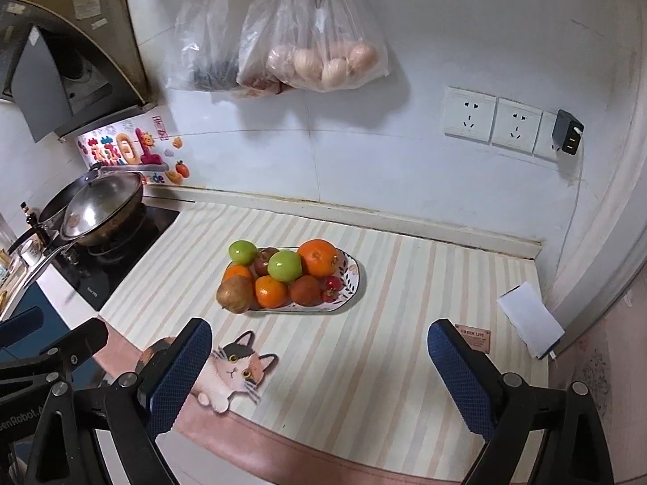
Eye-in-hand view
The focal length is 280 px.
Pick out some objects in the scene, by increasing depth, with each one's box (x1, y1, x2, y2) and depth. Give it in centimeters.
- white wall socket: [492, 99, 542, 154], 35.3 cm
- white wall socket: [443, 87, 497, 143], 38.3 cm
- brown round fruit: [216, 275, 254, 314], 44.0 cm
- green fruit: [267, 250, 303, 283], 47.2 cm
- brown round fruit: [290, 275, 322, 307], 47.5 cm
- orange fruit: [254, 276, 288, 309], 47.6 cm
- orange fruit: [297, 239, 339, 278], 49.3 cm
- small red fruit: [322, 276, 344, 303], 51.1 cm
- orange fruit: [222, 263, 254, 283], 51.9 cm
- brown round fruit: [254, 248, 279, 277], 52.9 cm
- white patterned plate: [257, 249, 360, 313], 54.0 cm
- green fruit: [228, 240, 257, 266], 54.1 cm
- metal wok: [22, 172, 143, 290], 56.4 cm
- black induction cooktop: [52, 206, 179, 311], 61.6 cm

